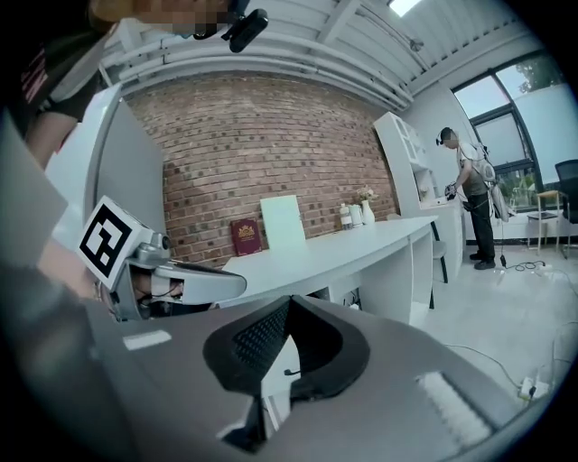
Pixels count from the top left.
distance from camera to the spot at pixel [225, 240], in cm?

I'd say 80.8 cm.

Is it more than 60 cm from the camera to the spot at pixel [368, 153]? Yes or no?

yes

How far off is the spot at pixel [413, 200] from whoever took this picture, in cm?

It's about 112.8 cm away.

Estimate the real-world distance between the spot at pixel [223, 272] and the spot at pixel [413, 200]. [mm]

Looks like 1720 mm.

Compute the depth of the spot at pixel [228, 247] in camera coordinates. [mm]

Depth: 811 mm.

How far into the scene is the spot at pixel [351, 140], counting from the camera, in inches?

Depth: 47.1 in.

